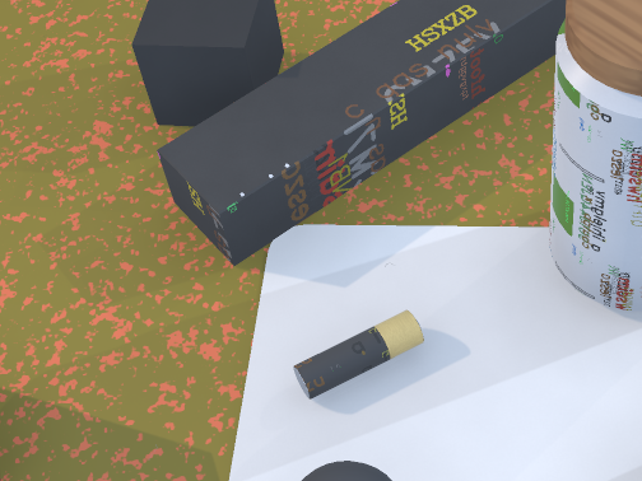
Input: What's the as-the-crow-flies distance from the battery near <358, 354> to the box near <364, 99>?
Output: 115 mm
Input: Could you estimate how far the cube near <206, 41> is from the camera?
Output: 539 mm
Input: the depth at the box near <364, 99>?
Output: 526 mm
Input: How far away from the viewer does the battery near <358, 354> sit?
Output: 474 mm
Input: Give the depth of pixel <502, 258> relative to the camera.
Output: 510 mm
